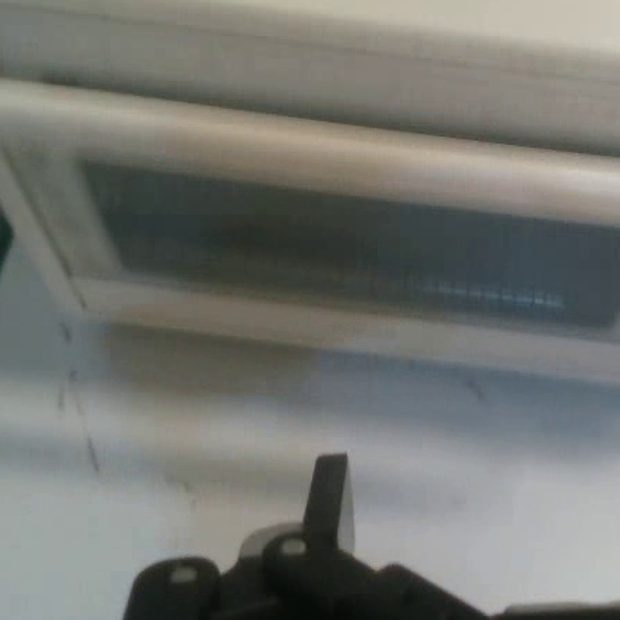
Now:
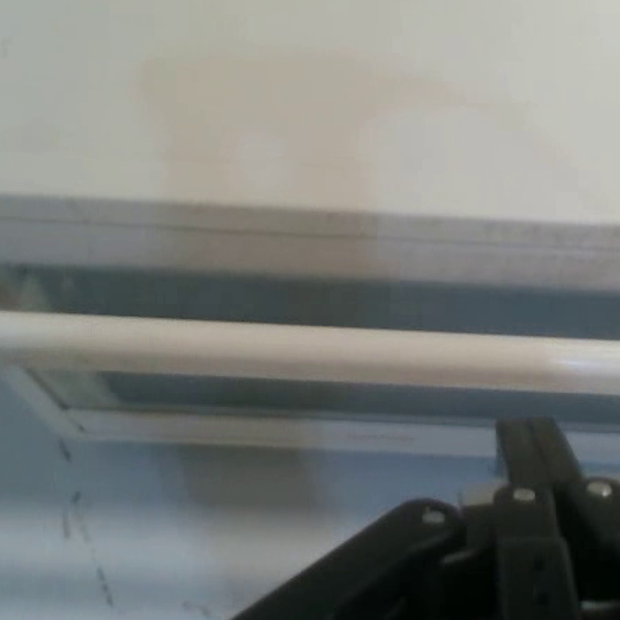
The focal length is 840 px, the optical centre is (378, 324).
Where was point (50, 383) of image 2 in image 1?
[59, 240]
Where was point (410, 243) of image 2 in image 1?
[396, 61]
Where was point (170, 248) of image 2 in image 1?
[179, 56]
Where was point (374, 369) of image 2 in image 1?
[354, 167]
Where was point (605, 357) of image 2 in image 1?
[565, 170]
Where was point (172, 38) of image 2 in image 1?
out of view
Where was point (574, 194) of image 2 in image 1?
[547, 22]
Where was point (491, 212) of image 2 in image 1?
[470, 30]
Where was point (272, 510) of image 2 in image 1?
[258, 401]
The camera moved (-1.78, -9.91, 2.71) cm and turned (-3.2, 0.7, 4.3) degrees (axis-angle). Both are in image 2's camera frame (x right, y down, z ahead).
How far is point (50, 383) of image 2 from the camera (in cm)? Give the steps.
Same point in image 1: (59, 240)
Lens distortion: small
Without the rotation = (59, 240) rotated by (3.2, -0.7, -4.3) degrees = (38, 217)
Disparity in y = 217 − 383 = -166 px
Pixels from centre = 217 − 324 = -107 px
Depth = (focal length × move down − pixels from centre × move ahead) ÷ disparity = (840 × (-9.91) − (-107) × 2.71) ÷ (-166) = (-8324.4 − (-289.97)) ÷ (-166) = -8034.43 ÷ (-166) = 48.4 cm
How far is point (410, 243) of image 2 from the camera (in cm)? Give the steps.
Same point in image 1: (396, 61)
Lens distortion: small
Without the rotation = (396, 61) rotated by (3.2, -0.7, -4.3) degrees = (364, 8)
Disparity in y = 8 − 243 = -235 px
Pixels from centre = 8 − 324 = -316 px
Depth = (focal length × move down − pixels from centre × move ahead) ÷ disparity = (840 × (-9.91) − (-316) × 2.71) ÷ (-235) = (-8324.4 − (-856.36)) ÷ (-235) = -7468.04 ÷ (-235) = 31.8 cm
